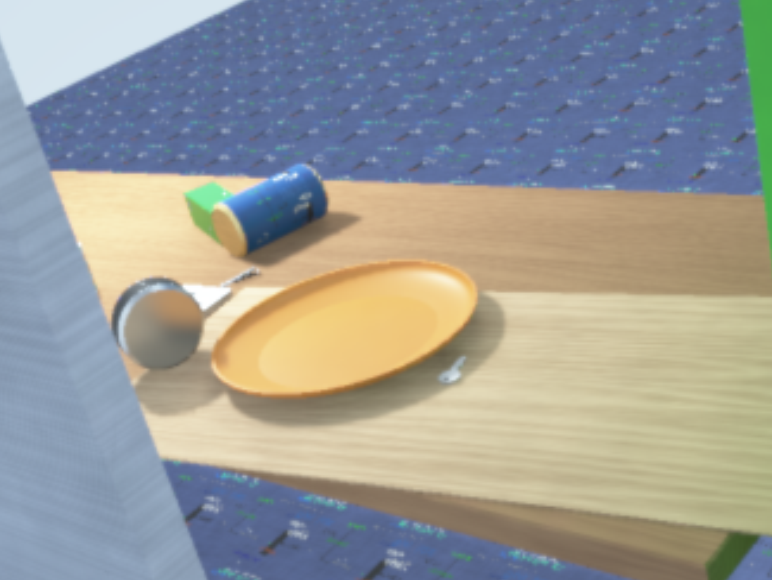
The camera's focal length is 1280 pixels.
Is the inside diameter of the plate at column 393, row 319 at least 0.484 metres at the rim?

No.

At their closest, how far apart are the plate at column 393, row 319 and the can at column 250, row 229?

~0.159 metres.

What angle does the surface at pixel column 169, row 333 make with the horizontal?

~90°.

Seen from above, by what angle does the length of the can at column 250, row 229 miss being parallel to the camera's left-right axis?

~37°.

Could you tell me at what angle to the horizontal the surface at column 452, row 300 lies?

~19°.

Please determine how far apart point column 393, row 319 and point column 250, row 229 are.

~0.289 metres.

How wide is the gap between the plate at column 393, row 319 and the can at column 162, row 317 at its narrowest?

~0.020 metres.

